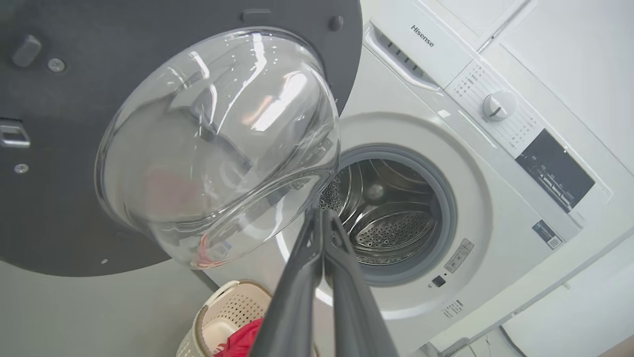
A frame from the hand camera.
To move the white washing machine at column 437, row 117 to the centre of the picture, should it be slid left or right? Left.
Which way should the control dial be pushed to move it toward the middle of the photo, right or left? Left.
